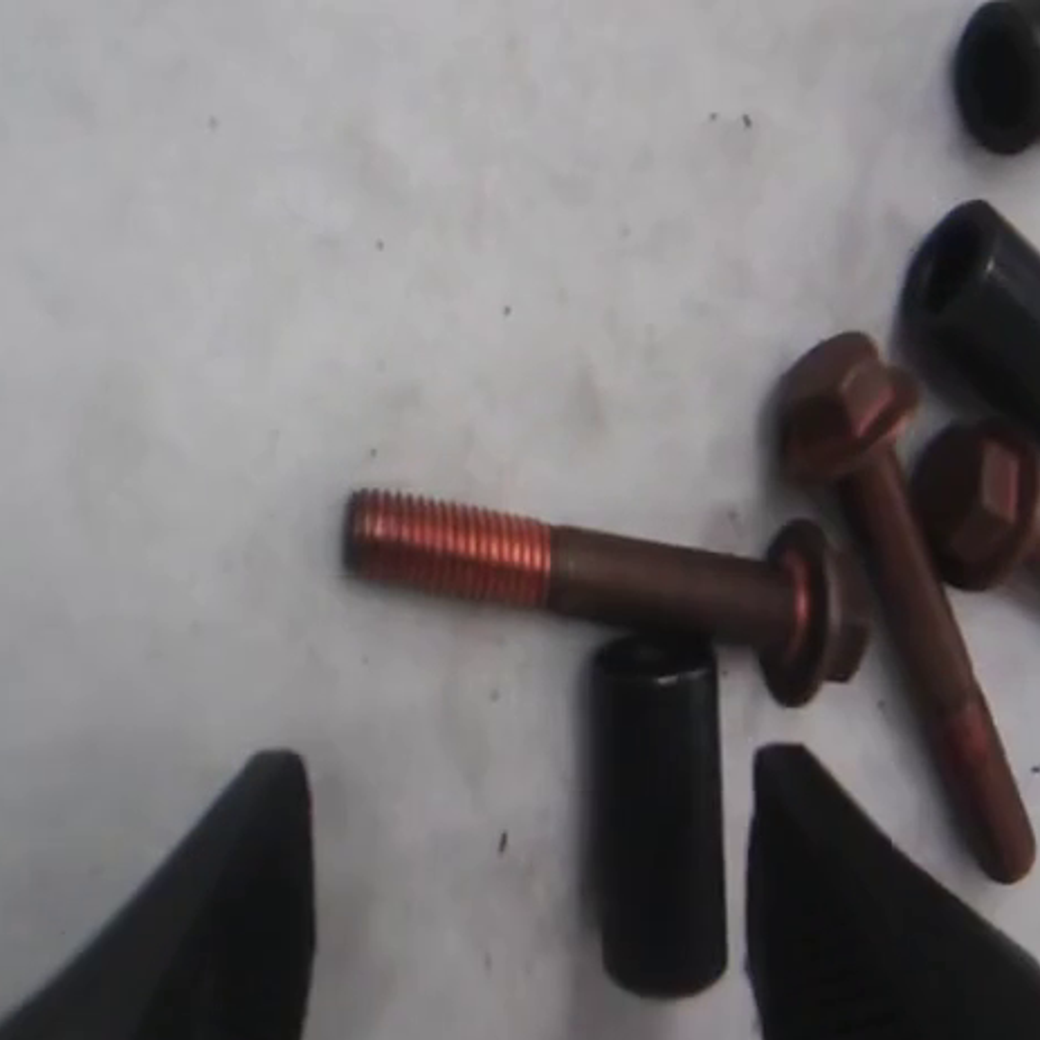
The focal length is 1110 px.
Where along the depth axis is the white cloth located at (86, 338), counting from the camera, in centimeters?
11.4 cm or so.

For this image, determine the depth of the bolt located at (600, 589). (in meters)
I'd estimate 0.129 m.

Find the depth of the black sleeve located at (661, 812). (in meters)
Approximately 0.128 m.

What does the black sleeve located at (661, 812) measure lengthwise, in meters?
I'd say 0.042 m.

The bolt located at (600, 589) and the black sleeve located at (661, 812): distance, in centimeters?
2.6 cm or so.

